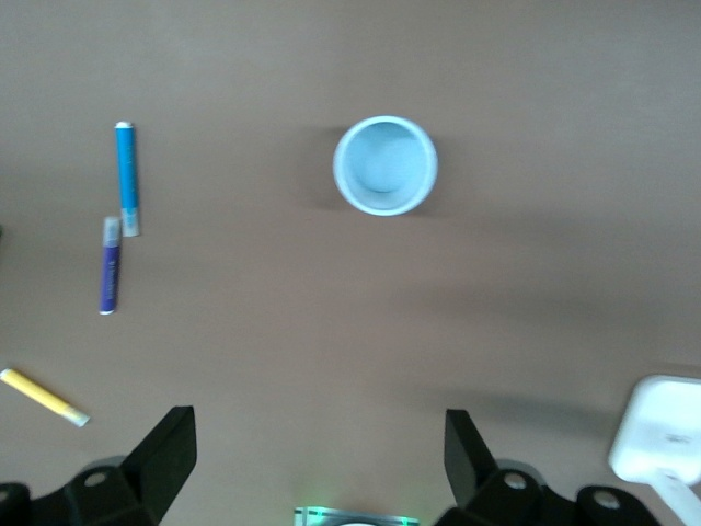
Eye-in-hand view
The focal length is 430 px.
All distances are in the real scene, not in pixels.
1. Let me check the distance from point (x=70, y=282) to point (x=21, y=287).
Roughly 2.8 inches
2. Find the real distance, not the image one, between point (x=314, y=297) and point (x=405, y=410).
Roughly 8.2 inches
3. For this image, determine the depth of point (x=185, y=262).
Roughly 20.9 inches
